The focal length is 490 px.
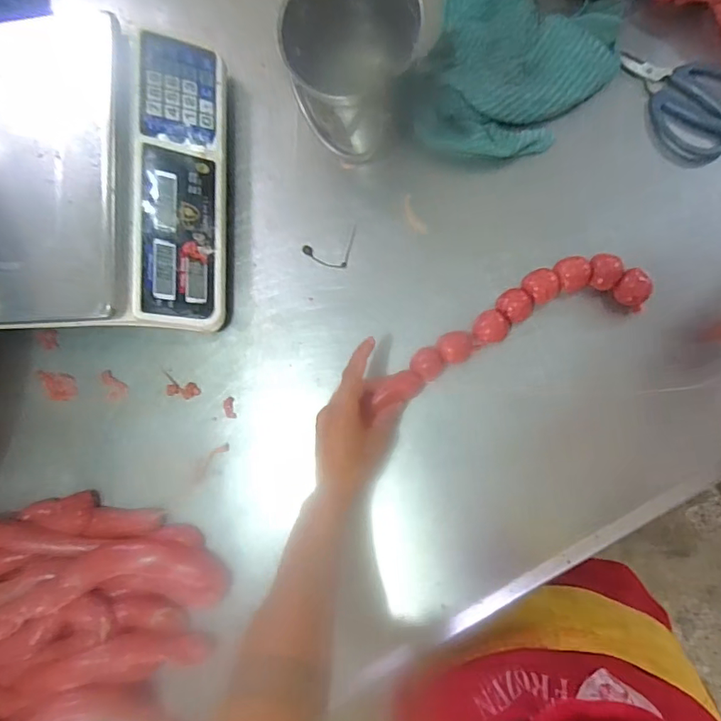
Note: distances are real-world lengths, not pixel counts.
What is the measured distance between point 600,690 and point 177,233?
0.60 m

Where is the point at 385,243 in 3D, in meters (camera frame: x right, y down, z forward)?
(0.030, -0.133, 0.586)

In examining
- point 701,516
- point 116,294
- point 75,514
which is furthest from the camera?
point 701,516

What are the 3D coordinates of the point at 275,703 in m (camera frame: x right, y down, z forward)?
(-0.064, 0.259, 0.341)

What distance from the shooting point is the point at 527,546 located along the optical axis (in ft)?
1.77

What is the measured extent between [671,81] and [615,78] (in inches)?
2.26

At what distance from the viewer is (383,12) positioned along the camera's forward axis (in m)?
0.50

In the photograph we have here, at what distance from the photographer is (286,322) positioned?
58.8 cm

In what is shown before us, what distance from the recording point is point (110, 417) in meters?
0.60

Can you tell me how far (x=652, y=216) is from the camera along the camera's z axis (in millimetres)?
557

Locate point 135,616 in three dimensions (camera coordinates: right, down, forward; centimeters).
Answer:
(-26.2, 29.9, 54.1)

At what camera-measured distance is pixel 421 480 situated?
0.54 m

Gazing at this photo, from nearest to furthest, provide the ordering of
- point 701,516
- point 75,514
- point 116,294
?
point 116,294
point 75,514
point 701,516

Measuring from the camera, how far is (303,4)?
0.49 m

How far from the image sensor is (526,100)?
1.835ft

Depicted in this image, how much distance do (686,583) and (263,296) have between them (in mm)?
1291

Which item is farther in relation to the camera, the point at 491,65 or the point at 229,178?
the point at 229,178

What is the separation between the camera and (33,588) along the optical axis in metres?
0.55

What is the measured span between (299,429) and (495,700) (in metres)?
0.34

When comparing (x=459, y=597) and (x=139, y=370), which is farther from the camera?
(x=139, y=370)

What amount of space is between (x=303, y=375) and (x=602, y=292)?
34.7 cm

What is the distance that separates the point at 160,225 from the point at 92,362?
0.645 ft
